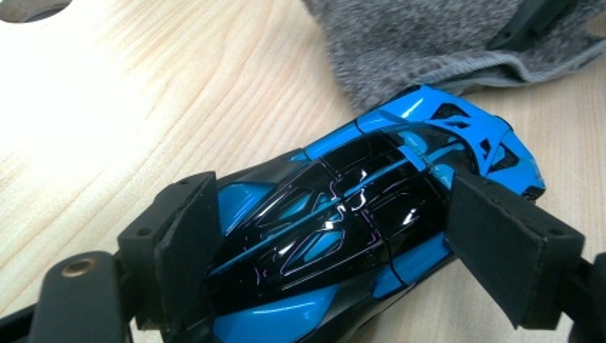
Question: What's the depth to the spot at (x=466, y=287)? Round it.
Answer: 0.12 meters

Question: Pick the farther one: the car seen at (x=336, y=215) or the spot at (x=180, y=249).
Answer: The car seen at (x=336, y=215)

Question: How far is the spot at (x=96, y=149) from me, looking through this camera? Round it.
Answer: 0.15 meters

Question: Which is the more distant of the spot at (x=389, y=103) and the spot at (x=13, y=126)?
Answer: The spot at (x=13, y=126)

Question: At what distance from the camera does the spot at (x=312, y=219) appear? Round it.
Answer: 0.10 meters

